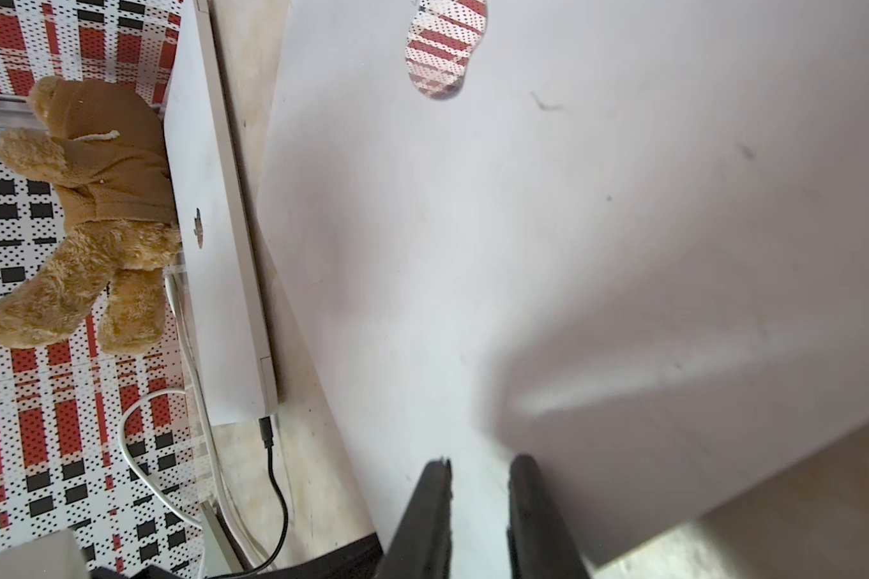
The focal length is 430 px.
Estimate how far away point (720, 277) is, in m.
0.065
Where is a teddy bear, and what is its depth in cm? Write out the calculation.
Location: (98, 153)
Edge pixels: (78, 326), (93, 80)
Size in pixels = sqrt((93 - 78)**2 + (326 - 80)**2) = 246 px
Physical size ~ 27.3 cm
Depth = focal length * physical size / size in pixels = 430 * 27.3 / 246 = 47.7 cm
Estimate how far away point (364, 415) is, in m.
0.162
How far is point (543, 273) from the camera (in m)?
0.090
